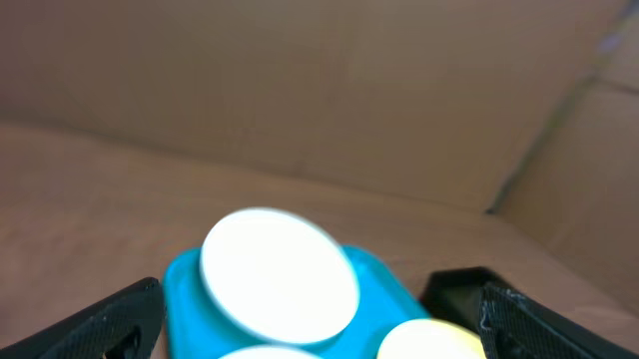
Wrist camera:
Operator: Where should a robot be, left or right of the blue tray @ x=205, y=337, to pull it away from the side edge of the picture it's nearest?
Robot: Right.
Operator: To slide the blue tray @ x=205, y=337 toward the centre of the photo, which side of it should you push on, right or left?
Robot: Left.
